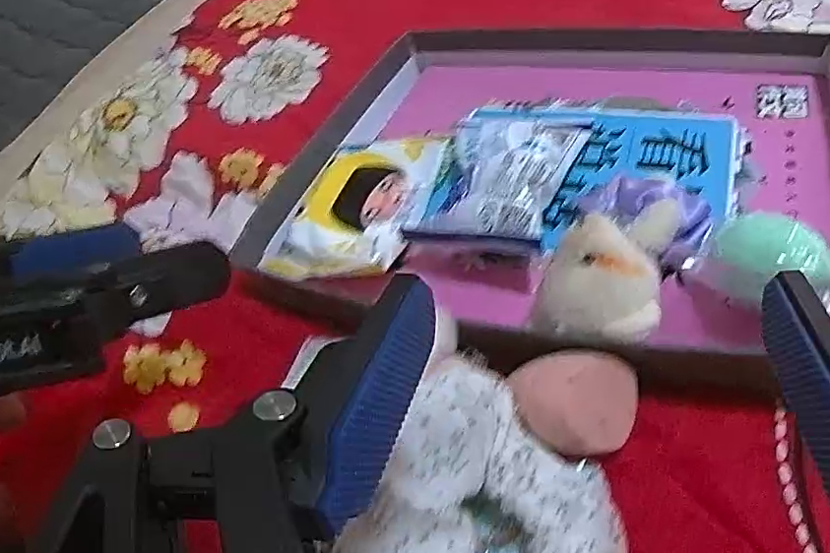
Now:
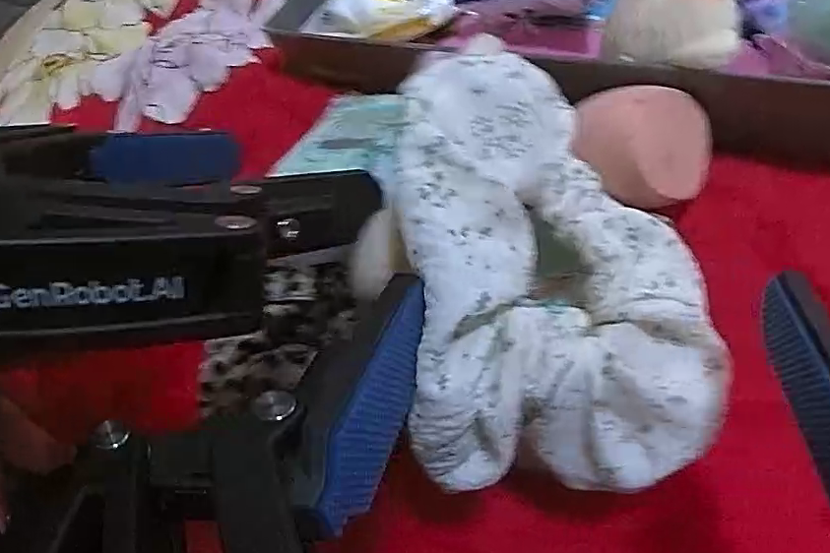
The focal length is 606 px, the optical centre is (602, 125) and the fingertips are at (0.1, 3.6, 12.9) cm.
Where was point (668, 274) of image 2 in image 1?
[590, 542]
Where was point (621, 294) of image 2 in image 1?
out of view
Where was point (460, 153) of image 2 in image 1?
[407, 480]
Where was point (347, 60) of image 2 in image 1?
[311, 300]
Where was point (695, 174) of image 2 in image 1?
[624, 429]
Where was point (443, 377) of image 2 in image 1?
out of view
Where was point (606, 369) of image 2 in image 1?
out of view
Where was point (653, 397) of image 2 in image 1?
out of view
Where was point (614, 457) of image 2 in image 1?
out of view
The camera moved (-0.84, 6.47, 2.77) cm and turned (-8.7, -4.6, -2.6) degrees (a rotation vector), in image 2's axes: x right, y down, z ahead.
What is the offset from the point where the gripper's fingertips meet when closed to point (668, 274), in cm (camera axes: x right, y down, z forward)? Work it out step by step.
Match in image 1: (590, 542)
Lens distortion: too large to triangulate
Estimated depth ≈ 14.0 cm
Right of the camera = (x - centre x) · depth / focal length = (668 - 602) · 14.0 / 606 = 1.5 cm
Down from the camera = (y - centre y) · depth / focal length = (274 - 125) · 14.0 / 606 = 3.4 cm
Offset = (right, down, depth) - fingertips = (1.5, 3.4, 14.0) - (0.1, 3.6, 12.9) = (1.4, -0.2, 1.1) cm
If I closed now, would that point be between the fingertips? maybe
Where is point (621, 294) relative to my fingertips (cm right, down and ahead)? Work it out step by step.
Match in image 1: out of view, so can't triangulate
Estimated depth ≈ 13.4 cm
Right of the camera ≈ 0.4 cm
Down from the camera ≈ 3.9 cm
Offset = (right, down, depth) - fingertips = (0.4, 3.9, 13.4) - (0.1, 3.6, 12.9) = (0.3, 0.3, 0.5) cm
If I closed now, would that point be between the fingertips? yes
